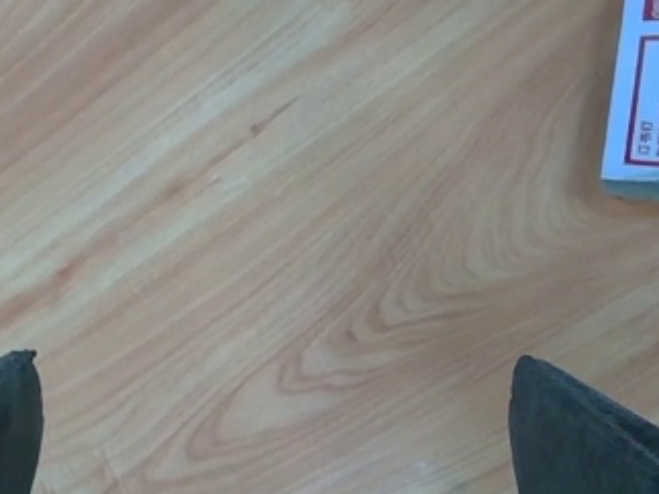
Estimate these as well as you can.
[request] Camera-to-point (335, 354) range? Use cm.
[reply] Approximately 30.6 centimetres
[request] Camera-to-point (137, 221) range? Use cm.
[reply] Approximately 32.8 centimetres
[request] Camera-to-point (288, 105) range? Use cm.
[reply] Approximately 31.7 centimetres
